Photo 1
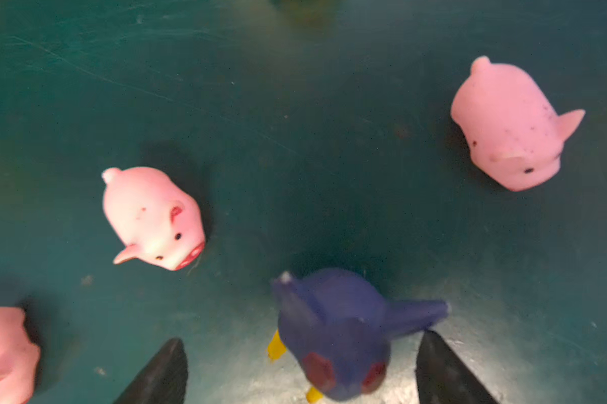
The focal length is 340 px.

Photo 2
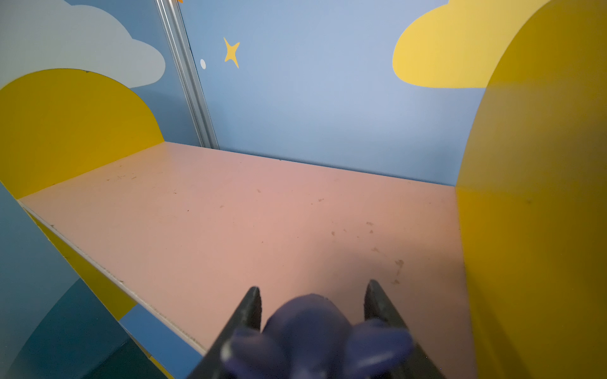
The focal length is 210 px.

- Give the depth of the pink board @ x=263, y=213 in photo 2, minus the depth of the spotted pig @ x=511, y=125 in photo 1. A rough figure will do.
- 7cm
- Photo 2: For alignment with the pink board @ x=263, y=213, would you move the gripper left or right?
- Left
